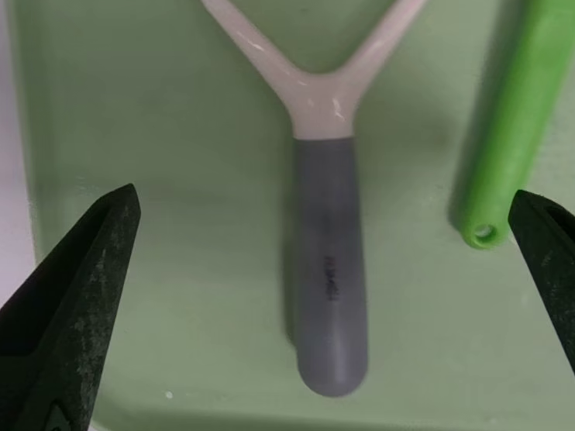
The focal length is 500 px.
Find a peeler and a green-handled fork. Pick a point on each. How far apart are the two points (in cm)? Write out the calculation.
Peeler: pixel (328, 270), depth ≈ 14.6 cm
Green-handled fork: pixel (522, 115), depth ≈ 13.7 cm
Difference across the image ≈ 6.9 cm
Depth difference = 14.6 − 13.7 = 0.9 cm
Distance = √(difference across the image² + depth difference²) = √(6.9² + 0.9²) = 7.0 cm
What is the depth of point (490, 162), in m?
0.144
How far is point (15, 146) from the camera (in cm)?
16.3
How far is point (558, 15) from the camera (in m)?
0.127
